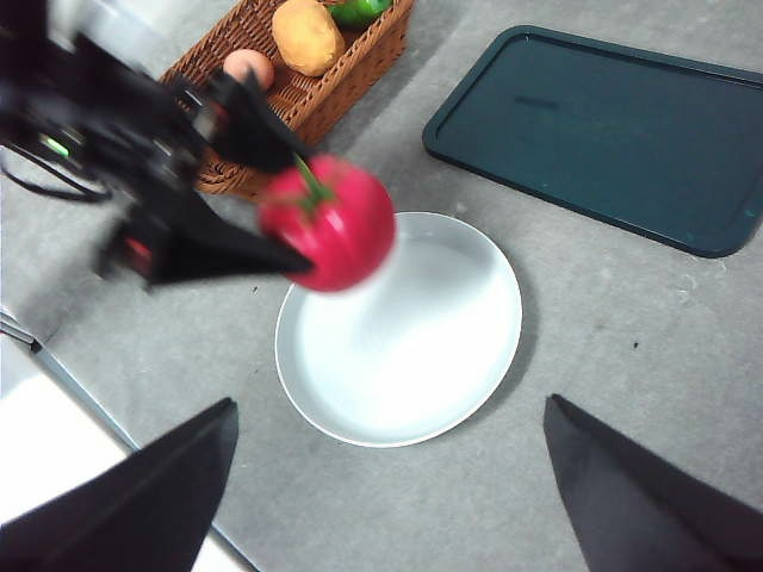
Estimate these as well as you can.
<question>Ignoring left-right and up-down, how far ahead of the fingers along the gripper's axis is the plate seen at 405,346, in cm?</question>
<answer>24.3 centimeters</answer>
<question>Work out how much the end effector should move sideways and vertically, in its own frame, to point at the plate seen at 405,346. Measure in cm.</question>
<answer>right: 1.0 centimeters, then down: 11.1 centimeters</answer>
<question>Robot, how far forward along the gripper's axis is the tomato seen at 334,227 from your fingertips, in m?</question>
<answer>0.148 meters</answer>
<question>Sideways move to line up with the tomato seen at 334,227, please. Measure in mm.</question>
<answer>left: 28 millimeters</answer>
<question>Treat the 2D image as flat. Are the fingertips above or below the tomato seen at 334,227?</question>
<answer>below</answer>
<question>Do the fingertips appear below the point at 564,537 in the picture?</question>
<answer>no</answer>
